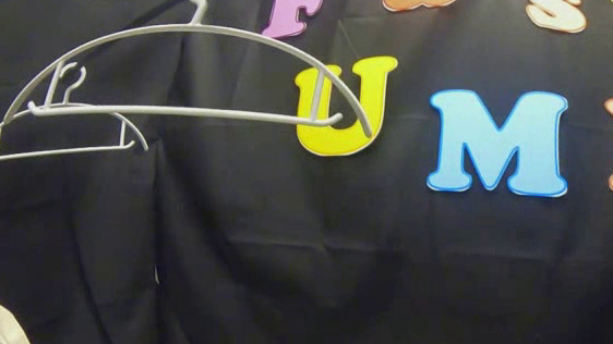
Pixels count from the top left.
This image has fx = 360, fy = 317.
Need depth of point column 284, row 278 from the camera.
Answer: about 88.5 cm
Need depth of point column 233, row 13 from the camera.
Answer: about 110.2 cm
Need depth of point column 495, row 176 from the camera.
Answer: about 68.6 cm
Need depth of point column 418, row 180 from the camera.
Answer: about 76.0 cm
